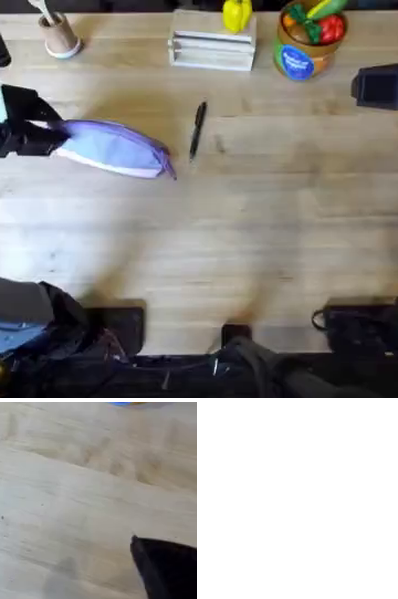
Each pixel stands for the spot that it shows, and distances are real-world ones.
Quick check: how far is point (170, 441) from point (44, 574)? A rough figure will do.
9 in
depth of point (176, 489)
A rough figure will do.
17 in
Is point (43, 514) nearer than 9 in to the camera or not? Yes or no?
no
